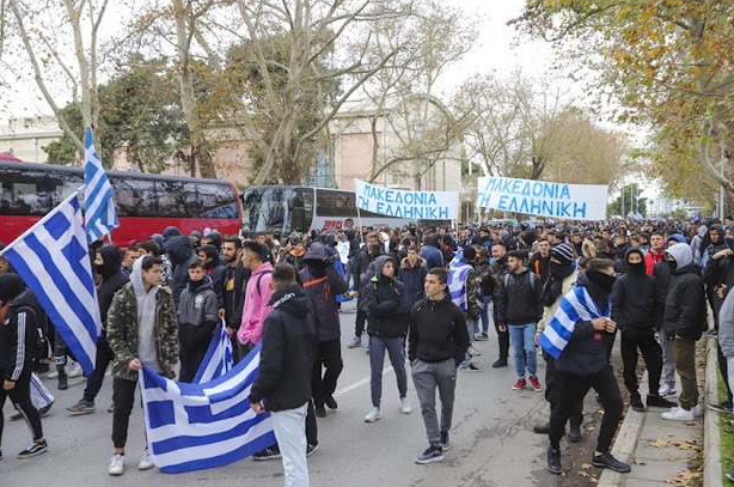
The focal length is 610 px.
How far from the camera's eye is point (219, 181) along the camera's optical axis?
23.9 meters

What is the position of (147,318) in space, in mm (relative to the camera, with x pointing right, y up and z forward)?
(-1820, -625, 5034)

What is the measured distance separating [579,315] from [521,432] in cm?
166

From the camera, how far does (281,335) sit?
4.05 m

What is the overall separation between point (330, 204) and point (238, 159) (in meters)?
19.2

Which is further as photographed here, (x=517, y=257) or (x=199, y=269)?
(x=517, y=257)

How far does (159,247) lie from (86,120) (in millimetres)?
13220

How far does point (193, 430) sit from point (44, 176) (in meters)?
15.3

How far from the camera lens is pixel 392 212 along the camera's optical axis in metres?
17.2

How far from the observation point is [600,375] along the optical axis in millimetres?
4783

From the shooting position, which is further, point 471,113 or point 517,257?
point 471,113

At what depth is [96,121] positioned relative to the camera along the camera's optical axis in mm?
20658

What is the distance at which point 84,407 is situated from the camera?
6.42 m

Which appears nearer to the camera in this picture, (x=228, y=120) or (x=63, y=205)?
(x=63, y=205)

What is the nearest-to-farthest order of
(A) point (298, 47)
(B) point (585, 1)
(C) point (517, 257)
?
1. (C) point (517, 257)
2. (B) point (585, 1)
3. (A) point (298, 47)

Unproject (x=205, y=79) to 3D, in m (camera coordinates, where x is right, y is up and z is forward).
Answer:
(-5.84, 5.90, 21.81)

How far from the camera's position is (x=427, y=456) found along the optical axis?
507 centimetres

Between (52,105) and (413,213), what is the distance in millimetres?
12163

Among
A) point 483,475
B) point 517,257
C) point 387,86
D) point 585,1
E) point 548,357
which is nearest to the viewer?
point 483,475

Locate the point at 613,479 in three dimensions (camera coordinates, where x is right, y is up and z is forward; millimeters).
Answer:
(1893, -1805, 4642)

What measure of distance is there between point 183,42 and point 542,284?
16352 millimetres

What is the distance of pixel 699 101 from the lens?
29.2ft

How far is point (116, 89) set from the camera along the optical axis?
2743 centimetres
